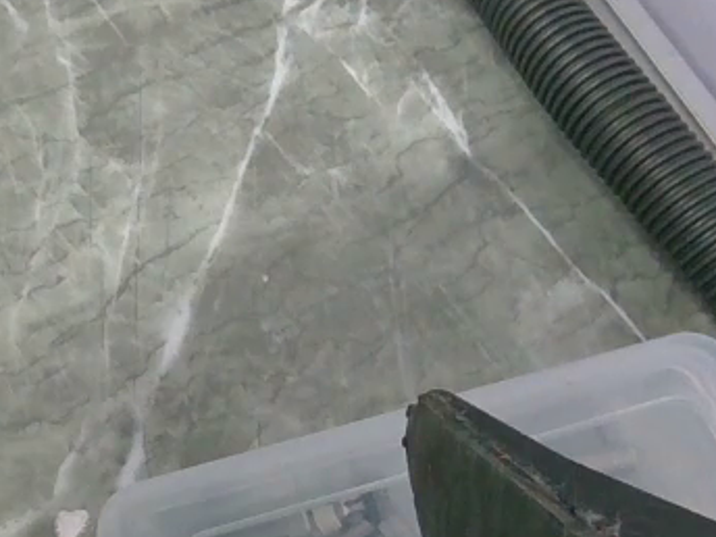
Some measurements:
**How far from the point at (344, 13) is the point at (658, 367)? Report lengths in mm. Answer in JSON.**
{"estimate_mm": 156}

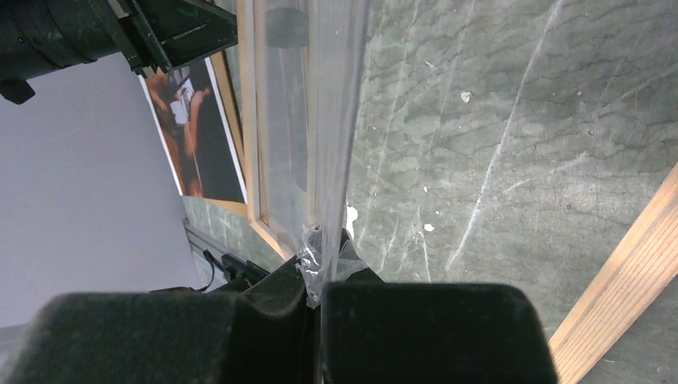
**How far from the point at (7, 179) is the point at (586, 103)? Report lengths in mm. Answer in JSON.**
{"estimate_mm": 734}

